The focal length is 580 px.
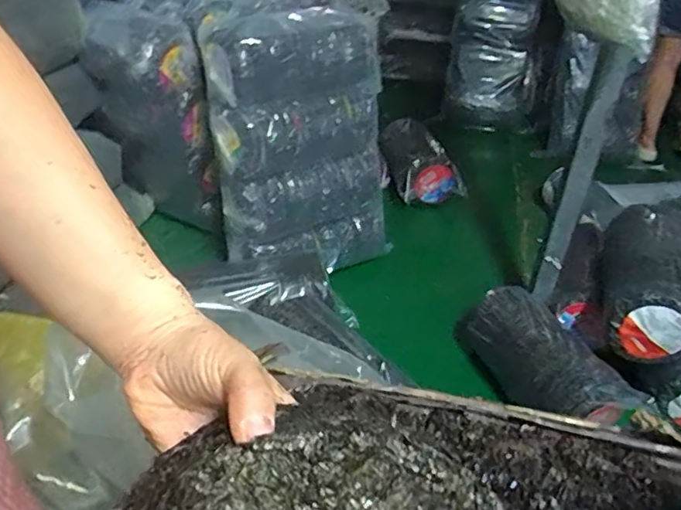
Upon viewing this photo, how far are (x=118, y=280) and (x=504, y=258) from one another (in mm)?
1610

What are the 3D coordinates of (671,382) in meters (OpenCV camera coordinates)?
(0.708, 0.273, 1.180)

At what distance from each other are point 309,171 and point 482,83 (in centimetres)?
133.9

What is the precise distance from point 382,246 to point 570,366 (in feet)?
2.597

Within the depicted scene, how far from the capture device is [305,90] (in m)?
1.462

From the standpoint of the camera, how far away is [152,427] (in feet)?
1.087

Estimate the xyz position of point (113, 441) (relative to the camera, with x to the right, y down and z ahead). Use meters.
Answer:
(-0.358, 0.296, 0.944)

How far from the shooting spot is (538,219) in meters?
1.999

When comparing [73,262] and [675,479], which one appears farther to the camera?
[675,479]

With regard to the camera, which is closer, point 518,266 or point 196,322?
point 196,322

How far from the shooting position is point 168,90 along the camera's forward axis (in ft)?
5.152

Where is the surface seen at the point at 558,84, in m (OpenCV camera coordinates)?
(0.872, -0.684, 2.242)

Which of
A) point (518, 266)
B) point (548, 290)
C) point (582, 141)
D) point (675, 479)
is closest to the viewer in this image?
point (675, 479)

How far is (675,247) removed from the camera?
1.244 meters

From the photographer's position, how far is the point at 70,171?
0.334 metres

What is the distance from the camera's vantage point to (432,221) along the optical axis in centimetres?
193.3

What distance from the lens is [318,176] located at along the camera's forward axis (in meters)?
1.598

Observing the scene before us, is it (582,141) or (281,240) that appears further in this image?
(281,240)

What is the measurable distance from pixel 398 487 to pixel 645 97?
2.290 m

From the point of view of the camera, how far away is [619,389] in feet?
3.671

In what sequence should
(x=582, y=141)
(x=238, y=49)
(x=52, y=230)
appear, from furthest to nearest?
(x=238, y=49), (x=582, y=141), (x=52, y=230)

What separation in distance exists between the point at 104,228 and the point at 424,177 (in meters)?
1.743

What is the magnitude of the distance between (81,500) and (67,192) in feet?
3.137
